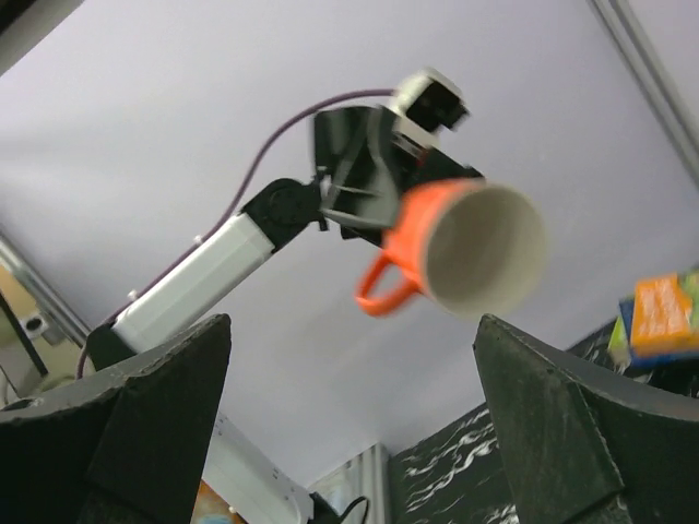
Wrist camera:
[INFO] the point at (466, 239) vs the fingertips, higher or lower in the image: higher
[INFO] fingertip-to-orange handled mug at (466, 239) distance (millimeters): 168
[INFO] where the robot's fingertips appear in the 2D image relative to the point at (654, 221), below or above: below
